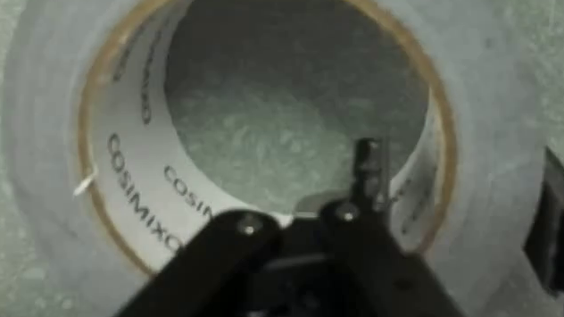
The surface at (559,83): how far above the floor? 0 mm
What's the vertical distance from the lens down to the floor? 180 mm
